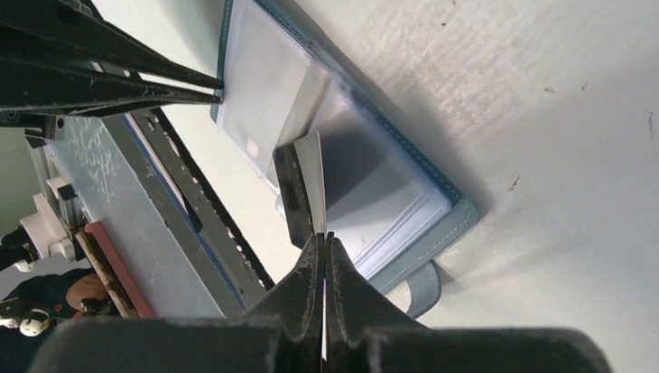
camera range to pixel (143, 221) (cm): 47.7
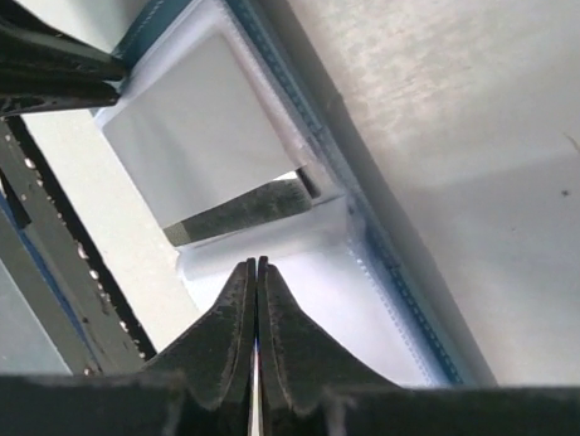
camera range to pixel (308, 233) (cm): 15.6
